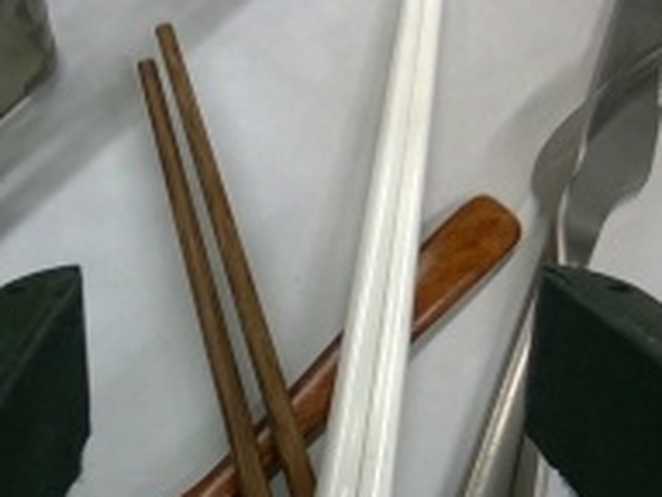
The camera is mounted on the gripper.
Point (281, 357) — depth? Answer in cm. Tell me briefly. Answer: About 17.3 cm from the camera.
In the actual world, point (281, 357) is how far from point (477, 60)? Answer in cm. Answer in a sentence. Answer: My estimate is 10.2 cm.
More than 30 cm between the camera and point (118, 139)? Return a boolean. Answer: false
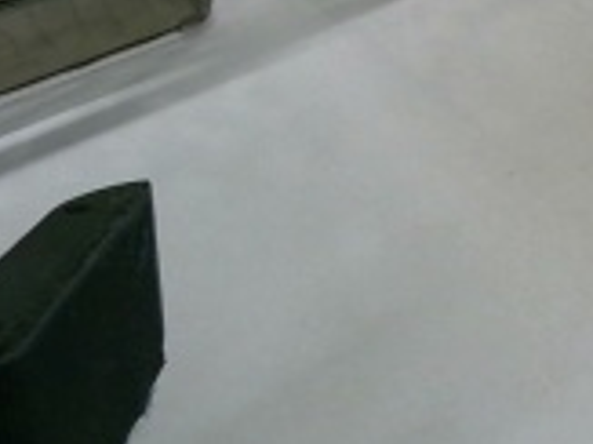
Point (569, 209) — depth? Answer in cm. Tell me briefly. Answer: About 22.4 cm from the camera.
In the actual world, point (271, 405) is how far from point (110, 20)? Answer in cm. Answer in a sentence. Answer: My estimate is 11.4 cm.
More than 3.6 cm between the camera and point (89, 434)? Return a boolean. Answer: true
